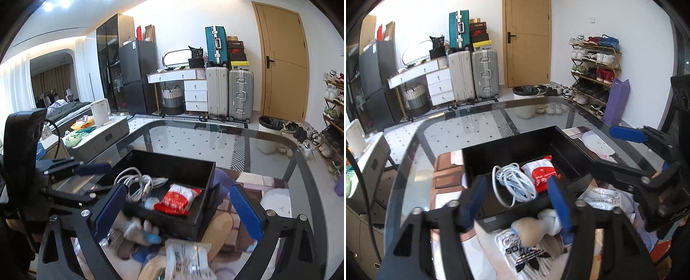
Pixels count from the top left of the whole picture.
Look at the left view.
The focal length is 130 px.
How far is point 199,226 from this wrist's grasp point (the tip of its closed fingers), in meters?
0.078

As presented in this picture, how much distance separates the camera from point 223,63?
1.418 metres

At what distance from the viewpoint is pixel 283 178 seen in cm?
25.1

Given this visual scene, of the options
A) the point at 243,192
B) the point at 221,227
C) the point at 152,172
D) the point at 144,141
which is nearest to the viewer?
the point at 243,192

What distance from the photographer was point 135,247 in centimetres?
15.8

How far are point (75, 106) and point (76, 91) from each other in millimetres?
2220

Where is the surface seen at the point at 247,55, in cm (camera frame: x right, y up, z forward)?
(107.3, 147.7, 145.9)

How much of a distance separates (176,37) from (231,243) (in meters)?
2.605

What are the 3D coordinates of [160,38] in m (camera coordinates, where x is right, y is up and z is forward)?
(-0.340, 2.085, 1.802)

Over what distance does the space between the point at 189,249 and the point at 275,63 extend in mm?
2398

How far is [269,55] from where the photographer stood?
50.22 inches

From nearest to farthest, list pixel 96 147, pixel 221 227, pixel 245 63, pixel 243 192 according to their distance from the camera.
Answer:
pixel 243 192 < pixel 221 227 < pixel 96 147 < pixel 245 63

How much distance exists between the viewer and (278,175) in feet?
0.878

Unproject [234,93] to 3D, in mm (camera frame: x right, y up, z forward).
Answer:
(740, 733, 1514)

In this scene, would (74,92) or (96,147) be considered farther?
(74,92)

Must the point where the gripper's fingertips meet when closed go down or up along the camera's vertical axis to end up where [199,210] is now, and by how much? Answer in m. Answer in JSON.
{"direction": "down", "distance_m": 0.033}

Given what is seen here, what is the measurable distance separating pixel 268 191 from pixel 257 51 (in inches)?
87.00

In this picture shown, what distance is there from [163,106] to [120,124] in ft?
4.900

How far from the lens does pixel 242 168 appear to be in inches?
12.22

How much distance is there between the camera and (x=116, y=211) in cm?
8.3

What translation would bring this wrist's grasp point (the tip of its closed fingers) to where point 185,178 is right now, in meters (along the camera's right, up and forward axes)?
(0.012, -0.020, 0.124)

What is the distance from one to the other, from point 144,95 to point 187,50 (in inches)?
43.50

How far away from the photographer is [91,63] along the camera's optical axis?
7.267 ft

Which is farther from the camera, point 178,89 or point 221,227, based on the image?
point 178,89

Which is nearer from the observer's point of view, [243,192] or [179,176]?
[243,192]

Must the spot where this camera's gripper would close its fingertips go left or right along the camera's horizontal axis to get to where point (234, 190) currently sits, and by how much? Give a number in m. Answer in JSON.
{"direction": "right", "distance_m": 0.045}

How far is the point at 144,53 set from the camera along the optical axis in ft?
5.936
